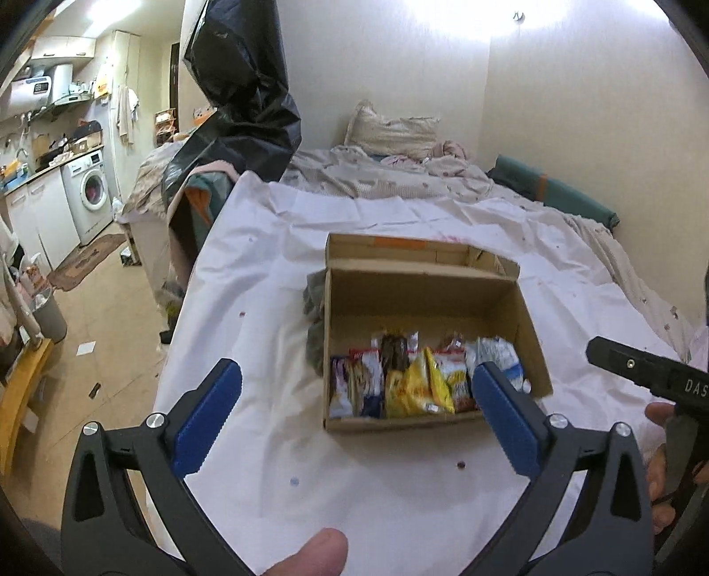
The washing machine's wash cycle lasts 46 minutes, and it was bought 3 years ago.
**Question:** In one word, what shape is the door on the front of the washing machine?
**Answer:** Round

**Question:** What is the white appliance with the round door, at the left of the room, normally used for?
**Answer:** It is used for washing clothes.

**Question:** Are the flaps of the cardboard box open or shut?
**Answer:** Open

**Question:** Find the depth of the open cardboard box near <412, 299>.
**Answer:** The open cardboard box near <412, 299> sits about 38.8 centimetres away.

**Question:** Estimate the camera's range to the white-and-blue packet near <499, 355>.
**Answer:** 28.0 centimetres or so.

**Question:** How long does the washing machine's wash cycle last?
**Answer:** The wash cycle lasts 46 minutes.

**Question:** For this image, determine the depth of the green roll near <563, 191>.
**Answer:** Maybe 100.7 centimetres.

